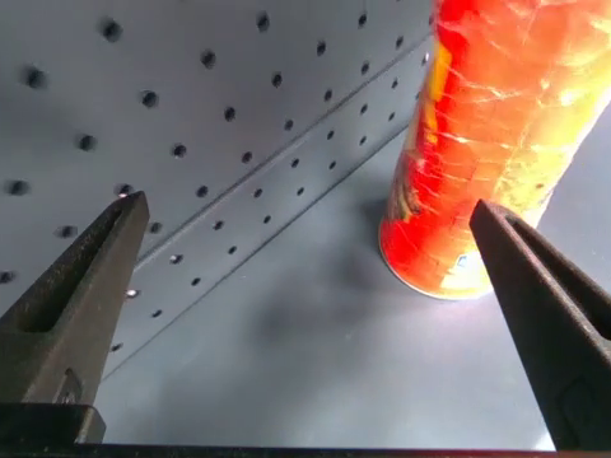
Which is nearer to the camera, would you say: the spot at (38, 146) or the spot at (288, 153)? The spot at (38, 146)
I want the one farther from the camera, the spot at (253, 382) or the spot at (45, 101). The spot at (253, 382)
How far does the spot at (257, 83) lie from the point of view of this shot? Approximately 16.0 centimetres
